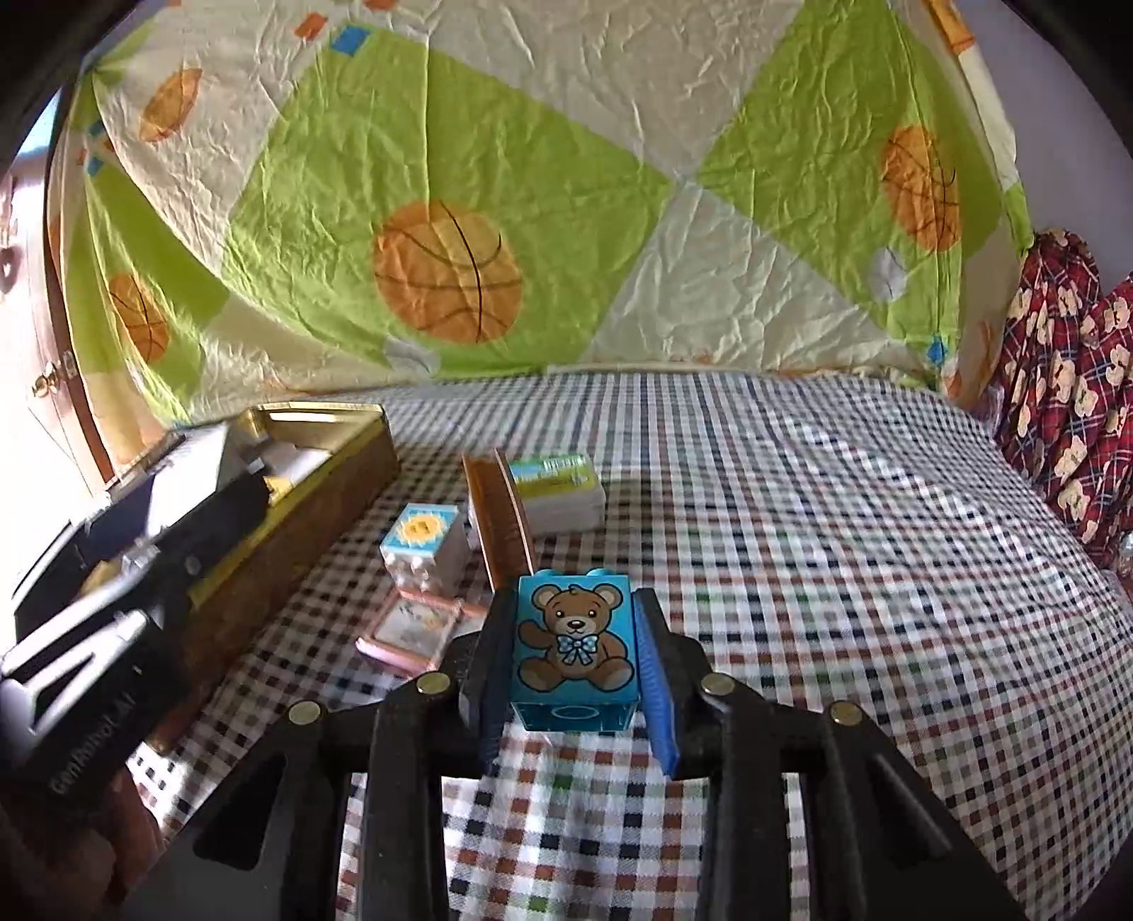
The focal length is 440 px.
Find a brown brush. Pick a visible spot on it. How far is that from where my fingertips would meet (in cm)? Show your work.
Where the fingertips would meet: pixel (575, 608), depth ≈ 12.9 cm
Brown brush: pixel (501, 523), depth ≈ 21.3 cm
Forward = object depth - fingertip depth = 21.3 - 12.9 = 8.4 cm
Right of the fingertips ≈ -3.6 cm
Down from the fingertips ≈ -1.9 cm
Total distance = sqrt(forward^2 + right^2 + down^2) = sqrt(8.4^2 + (-3.6)^2 + (-1.9)^2) = 9.3 cm
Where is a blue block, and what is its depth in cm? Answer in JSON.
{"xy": [576, 644], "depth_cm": 10.3}
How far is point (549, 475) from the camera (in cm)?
25.6
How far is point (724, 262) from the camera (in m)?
0.37
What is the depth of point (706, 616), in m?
0.19
